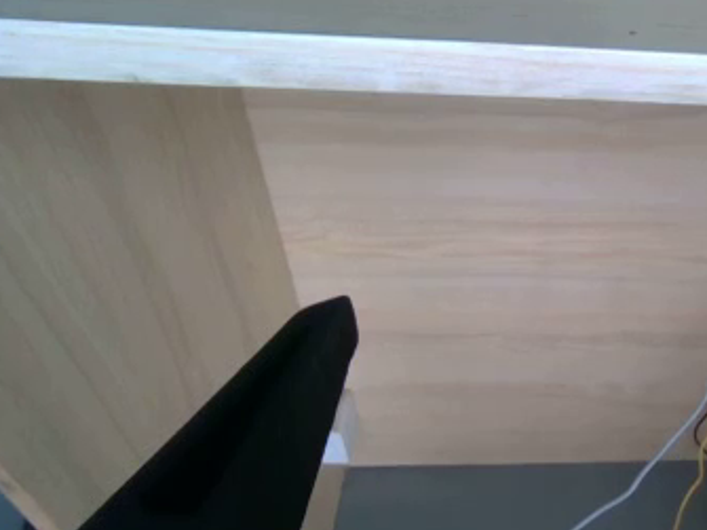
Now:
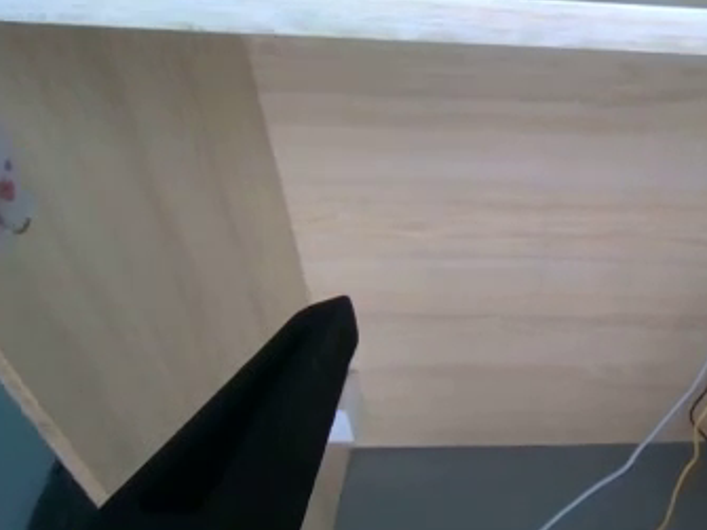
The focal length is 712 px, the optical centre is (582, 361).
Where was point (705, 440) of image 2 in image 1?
out of view
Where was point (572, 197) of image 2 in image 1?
[574, 215]
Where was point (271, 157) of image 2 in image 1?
[260, 176]
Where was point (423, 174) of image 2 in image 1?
[419, 192]
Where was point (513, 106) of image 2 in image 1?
[513, 123]
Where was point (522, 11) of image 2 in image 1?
[515, 60]
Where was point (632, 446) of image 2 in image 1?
[635, 465]
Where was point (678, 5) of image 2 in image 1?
[693, 52]
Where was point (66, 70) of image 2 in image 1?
[29, 101]
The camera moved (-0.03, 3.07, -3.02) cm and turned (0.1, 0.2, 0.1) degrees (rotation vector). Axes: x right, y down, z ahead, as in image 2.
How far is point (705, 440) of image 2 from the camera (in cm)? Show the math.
Same point in image 1: out of view, so can't triangulate
Depth by eye ≈ 127.4 cm
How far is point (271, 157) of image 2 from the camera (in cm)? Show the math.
Same point in image 1: (260, 176)
Lens distortion: small
With the camera's turn undone = (260, 176) rotated by (-0.1, -0.2, -0.1) degrees = (257, 178)
Parallax in y = 178 − 157 = 21 px
Pixels from centre = 178 − 361 = -183 px
Depth = (focal length × move down − pixels from centre × move ahead) / parallax = (712 × 3.07 − (-183) × (-3.02)) / 21 = (2185.84 − 552.66) / 21 = 1633.18 / 21 = 77.8 cm
